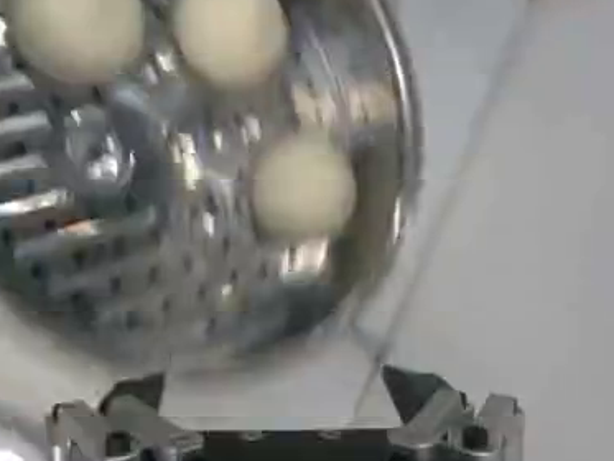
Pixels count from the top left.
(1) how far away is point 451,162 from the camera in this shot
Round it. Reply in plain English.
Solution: Roughly 27 inches from the viewpoint.
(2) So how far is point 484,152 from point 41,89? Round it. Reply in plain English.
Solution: Around 21 inches, point to point.
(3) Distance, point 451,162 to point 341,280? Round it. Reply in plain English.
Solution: It's about 15 inches.
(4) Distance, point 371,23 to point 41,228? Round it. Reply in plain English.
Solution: Somewhere around 10 inches.
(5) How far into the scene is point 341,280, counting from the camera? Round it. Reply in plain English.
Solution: The depth is 14 inches.
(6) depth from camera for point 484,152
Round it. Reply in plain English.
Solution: About 27 inches from the camera.
